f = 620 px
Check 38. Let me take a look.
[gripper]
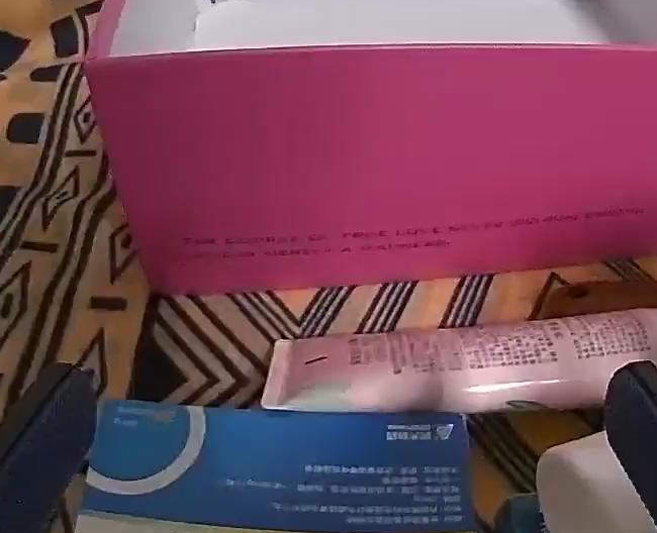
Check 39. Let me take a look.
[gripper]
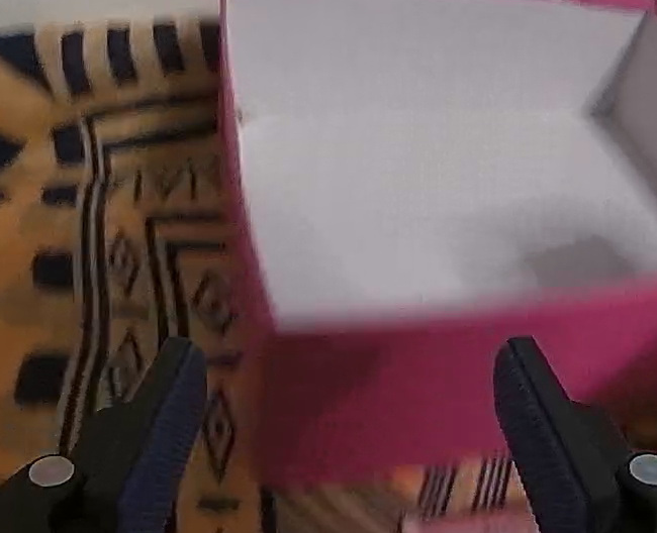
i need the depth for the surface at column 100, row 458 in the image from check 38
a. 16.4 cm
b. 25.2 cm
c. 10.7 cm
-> a
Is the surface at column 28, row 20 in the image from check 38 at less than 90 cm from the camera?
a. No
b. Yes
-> b
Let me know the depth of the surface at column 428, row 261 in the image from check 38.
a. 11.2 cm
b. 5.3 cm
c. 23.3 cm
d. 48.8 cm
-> c
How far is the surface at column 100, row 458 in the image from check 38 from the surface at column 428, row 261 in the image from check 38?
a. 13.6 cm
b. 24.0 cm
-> a
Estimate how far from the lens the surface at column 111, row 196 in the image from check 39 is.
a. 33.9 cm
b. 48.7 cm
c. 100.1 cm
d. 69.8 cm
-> a
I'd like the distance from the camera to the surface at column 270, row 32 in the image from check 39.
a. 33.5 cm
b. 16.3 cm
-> a
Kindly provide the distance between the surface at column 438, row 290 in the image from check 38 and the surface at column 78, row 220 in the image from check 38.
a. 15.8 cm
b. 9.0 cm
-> a
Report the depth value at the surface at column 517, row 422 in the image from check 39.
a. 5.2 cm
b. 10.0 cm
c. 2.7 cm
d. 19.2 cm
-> b
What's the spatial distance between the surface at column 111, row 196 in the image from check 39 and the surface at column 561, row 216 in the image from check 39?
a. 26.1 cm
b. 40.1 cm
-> a
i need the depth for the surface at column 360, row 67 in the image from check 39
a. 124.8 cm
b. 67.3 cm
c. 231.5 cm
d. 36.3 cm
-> d
